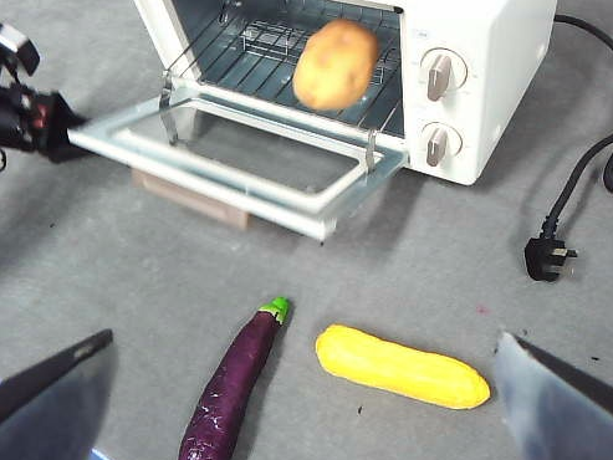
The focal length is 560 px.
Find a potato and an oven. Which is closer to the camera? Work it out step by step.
Potato: at (338, 62), depth ≈ 47.5 cm
Oven: at (485, 13), depth ≈ 37.9 cm
Comparison: 37.9 < 47.5
Closer to the camera: oven
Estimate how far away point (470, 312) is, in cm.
47.1
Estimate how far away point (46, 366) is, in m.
0.106
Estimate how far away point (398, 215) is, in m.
0.542
